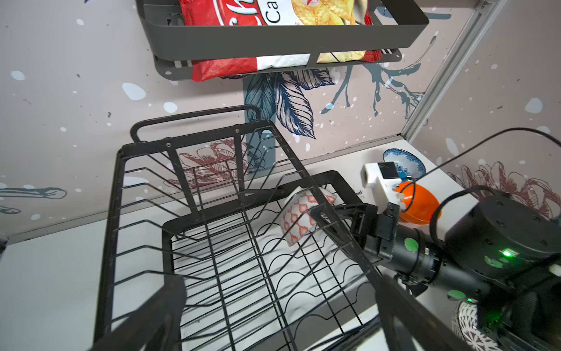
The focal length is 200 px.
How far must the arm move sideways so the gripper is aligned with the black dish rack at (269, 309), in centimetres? Left 1.6 centimetres
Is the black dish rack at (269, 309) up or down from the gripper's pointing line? Down
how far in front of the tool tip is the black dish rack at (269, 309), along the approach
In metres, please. 0.141 metres
